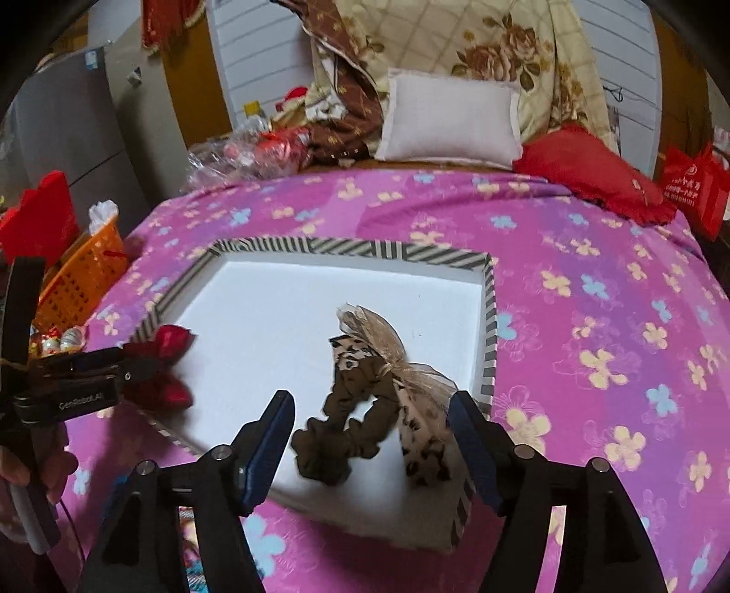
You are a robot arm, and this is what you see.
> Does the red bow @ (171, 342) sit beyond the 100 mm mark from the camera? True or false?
true
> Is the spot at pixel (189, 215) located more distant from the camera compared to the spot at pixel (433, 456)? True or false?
true
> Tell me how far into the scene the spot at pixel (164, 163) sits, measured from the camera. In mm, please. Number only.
1089
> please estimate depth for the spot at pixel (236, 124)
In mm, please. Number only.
899
